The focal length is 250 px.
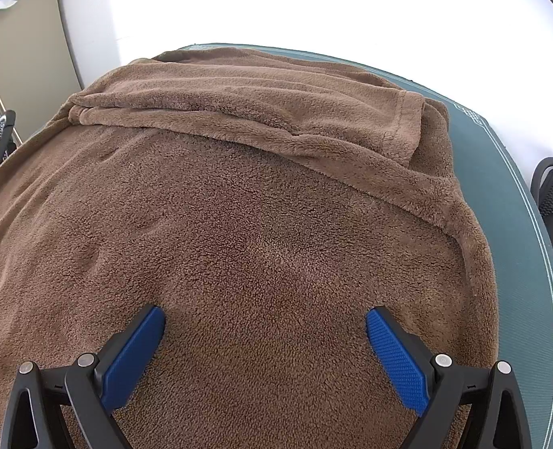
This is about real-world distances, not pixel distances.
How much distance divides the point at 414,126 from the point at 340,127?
0.213 feet

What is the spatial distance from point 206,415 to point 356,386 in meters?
0.066

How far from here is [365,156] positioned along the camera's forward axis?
15.1 cm

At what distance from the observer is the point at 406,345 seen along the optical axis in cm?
7.7

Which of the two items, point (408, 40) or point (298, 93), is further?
point (408, 40)

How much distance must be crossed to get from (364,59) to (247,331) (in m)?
0.575

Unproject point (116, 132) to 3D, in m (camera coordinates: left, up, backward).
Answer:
(0.152, 0.090, -0.192)

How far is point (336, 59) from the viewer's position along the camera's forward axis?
0.427m

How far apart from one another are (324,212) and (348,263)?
35mm

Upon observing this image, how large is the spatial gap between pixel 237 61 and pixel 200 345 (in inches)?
14.47

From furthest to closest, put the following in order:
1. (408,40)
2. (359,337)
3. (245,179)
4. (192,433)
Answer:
(408,40) > (245,179) > (359,337) > (192,433)

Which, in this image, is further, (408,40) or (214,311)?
(408,40)

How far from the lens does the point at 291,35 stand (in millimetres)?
453

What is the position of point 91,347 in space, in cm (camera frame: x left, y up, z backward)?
(9.1, -6.1, -8.7)

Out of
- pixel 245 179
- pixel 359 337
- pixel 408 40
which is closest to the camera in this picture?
pixel 359 337

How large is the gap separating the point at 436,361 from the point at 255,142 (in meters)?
0.165

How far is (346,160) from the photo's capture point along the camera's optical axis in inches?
6.08

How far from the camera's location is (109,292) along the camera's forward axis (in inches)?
4.18

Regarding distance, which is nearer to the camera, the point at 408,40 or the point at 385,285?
the point at 385,285

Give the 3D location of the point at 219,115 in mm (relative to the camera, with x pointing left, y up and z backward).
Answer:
(44, 86, -180)

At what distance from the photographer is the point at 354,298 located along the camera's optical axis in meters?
0.117

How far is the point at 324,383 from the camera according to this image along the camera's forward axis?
0.091 meters

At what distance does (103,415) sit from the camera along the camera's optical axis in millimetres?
37
